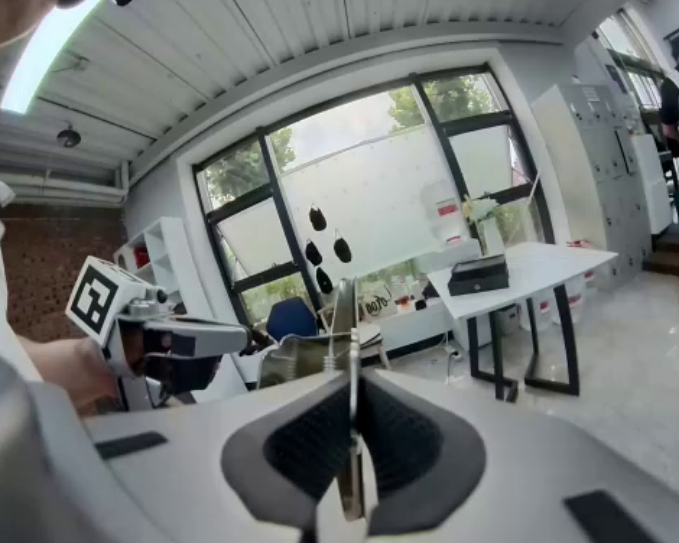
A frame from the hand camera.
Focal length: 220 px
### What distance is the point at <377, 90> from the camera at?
about 183.1cm

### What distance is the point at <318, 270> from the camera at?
about 222.9cm

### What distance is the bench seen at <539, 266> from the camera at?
about 71.7cm

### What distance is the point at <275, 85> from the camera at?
about 159.5cm

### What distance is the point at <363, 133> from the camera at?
about 196.4cm

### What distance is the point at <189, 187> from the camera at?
about 210.6cm

